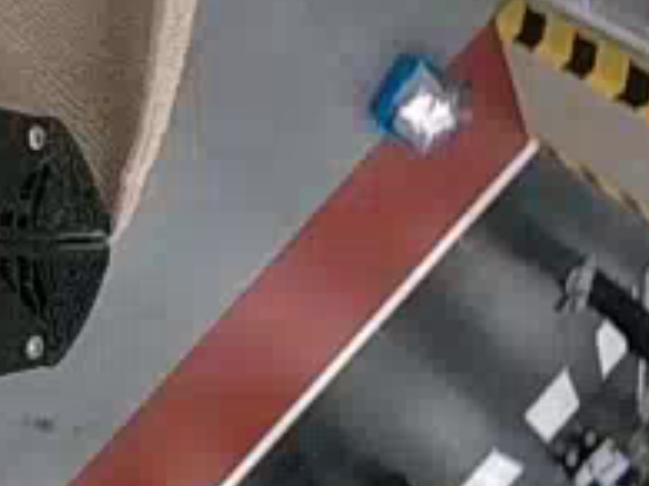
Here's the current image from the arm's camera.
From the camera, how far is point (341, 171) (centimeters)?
218.1
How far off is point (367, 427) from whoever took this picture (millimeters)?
3674
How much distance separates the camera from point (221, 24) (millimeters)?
1572
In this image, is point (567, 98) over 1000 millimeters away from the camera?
yes
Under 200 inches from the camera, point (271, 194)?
yes
